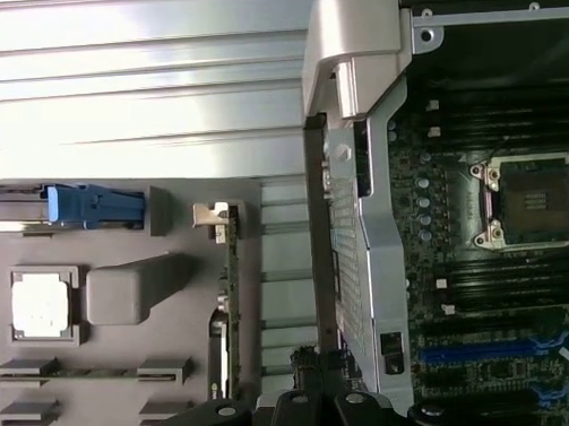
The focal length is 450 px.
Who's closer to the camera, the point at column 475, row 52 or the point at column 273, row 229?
The point at column 475, row 52
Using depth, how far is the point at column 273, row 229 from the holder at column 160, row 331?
12.6 cm
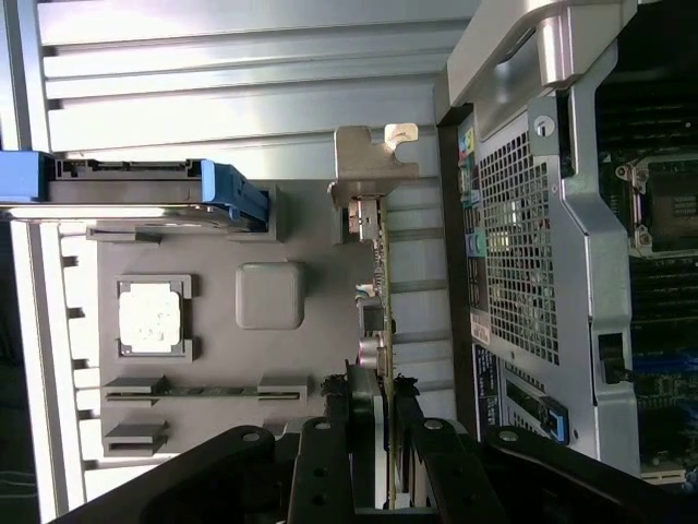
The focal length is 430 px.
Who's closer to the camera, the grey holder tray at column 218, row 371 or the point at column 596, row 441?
The point at column 596, row 441
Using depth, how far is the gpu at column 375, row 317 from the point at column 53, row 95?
32.6 cm
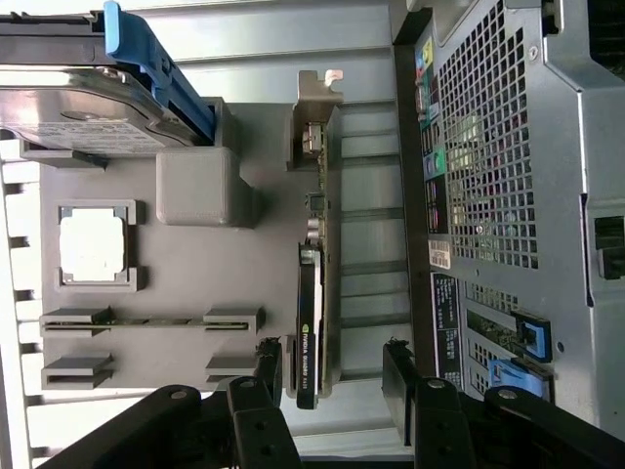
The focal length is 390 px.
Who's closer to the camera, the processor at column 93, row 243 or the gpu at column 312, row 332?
The gpu
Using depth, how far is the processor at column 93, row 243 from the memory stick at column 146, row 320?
6.5 cm
